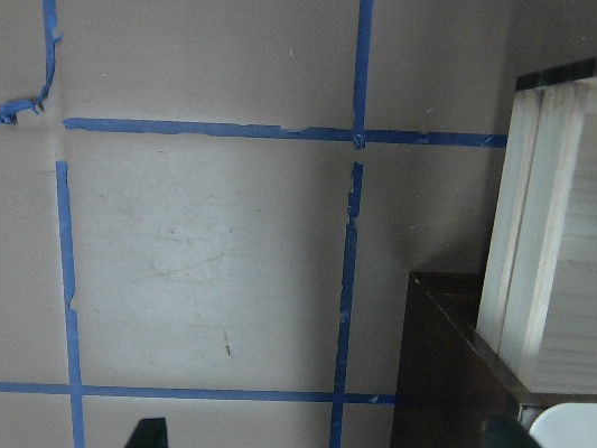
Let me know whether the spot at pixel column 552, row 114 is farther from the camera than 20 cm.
Yep
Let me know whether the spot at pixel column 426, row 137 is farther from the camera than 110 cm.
Nope
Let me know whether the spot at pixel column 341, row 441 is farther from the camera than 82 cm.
Nope
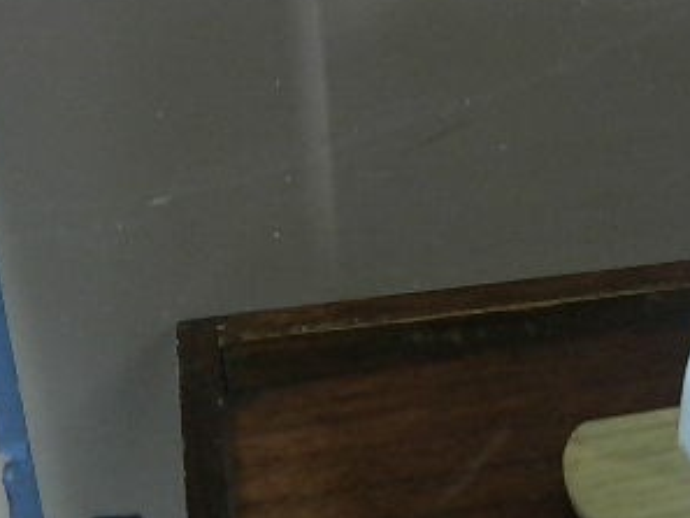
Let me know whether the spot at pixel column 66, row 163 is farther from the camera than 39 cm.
Nope
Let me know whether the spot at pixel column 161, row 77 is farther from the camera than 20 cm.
Yep
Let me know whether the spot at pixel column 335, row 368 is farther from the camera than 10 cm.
Yep
